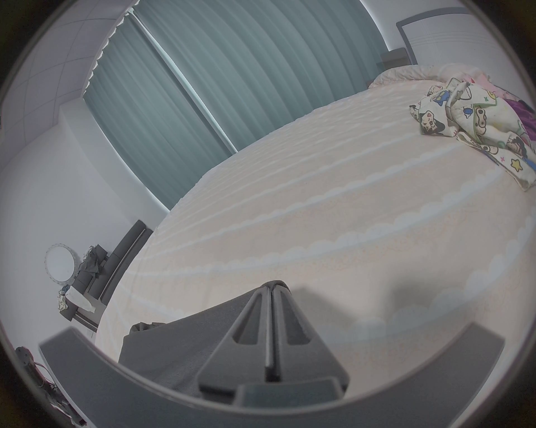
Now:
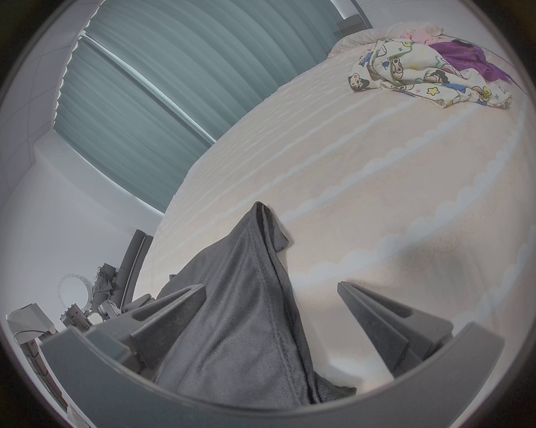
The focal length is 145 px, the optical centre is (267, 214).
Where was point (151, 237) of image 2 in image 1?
[150, 231]
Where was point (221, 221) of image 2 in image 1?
[218, 275]
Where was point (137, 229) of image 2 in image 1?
[139, 219]
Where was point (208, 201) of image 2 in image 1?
[210, 231]
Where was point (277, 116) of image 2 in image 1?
[314, 140]
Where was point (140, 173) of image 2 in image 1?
[155, 165]
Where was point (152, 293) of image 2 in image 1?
[127, 312]
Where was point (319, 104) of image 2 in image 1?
[375, 138]
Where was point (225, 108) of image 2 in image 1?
[254, 120]
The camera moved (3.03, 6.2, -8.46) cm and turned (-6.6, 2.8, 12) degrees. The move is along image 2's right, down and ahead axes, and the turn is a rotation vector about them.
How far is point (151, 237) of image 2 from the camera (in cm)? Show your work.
Same point in image 1: (150, 231)
Lens distortion: too large to triangulate
Estimated depth ≈ 174.1 cm
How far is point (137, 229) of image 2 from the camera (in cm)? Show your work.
Same point in image 1: (139, 219)
Lens distortion: too large to triangulate
Estimated depth ≈ 167.3 cm
